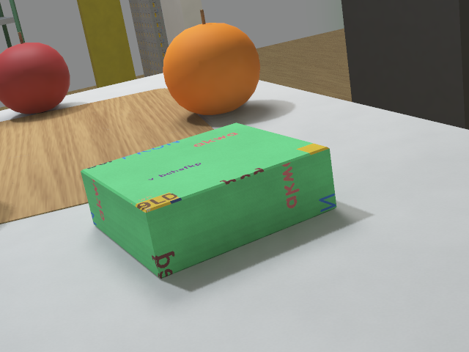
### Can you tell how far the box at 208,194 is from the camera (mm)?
253 mm or so.

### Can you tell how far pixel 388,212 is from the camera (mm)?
274 mm or so.

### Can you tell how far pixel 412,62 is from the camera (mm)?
2476 mm or so.

